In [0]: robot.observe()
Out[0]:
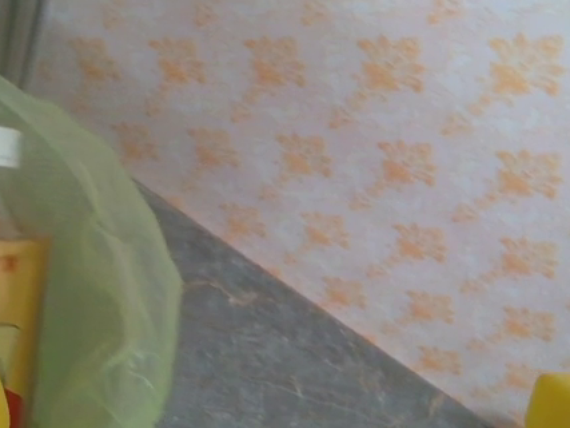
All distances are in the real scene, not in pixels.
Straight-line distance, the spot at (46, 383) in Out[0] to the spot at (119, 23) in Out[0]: thirty-four centimetres.
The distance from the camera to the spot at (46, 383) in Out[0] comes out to twenty-two centimetres.
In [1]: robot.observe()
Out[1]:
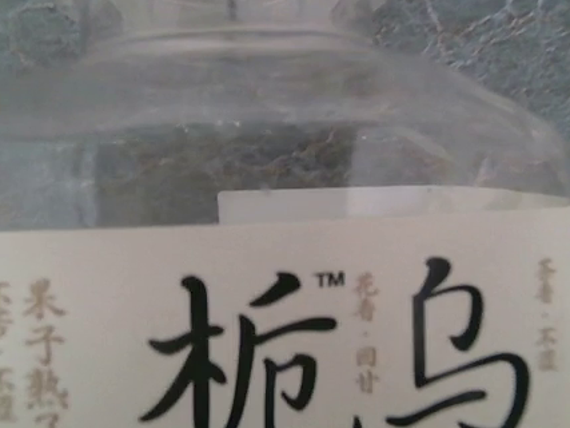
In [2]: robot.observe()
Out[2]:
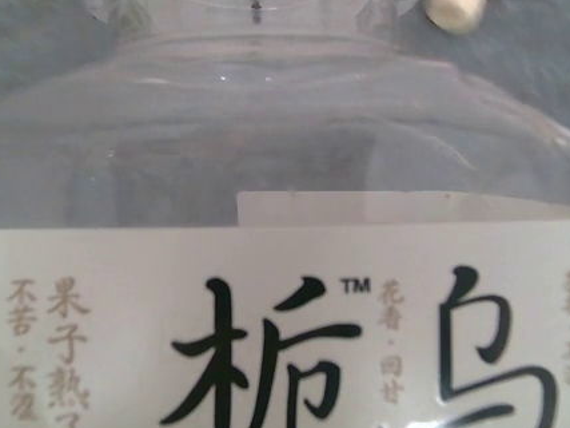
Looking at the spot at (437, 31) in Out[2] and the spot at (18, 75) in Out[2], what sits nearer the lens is the spot at (18, 75) in Out[2].
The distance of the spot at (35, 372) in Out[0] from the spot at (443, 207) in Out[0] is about thirty-six centimetres.
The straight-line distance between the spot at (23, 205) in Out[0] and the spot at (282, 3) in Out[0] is twenty-six centimetres.
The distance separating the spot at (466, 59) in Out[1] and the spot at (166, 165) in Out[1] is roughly six centimetres.
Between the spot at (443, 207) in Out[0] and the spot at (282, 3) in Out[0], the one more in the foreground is the spot at (282, 3) in Out[0].
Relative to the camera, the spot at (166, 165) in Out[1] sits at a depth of five centimetres.
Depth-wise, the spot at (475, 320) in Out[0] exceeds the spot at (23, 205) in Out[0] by thirty-four centimetres.
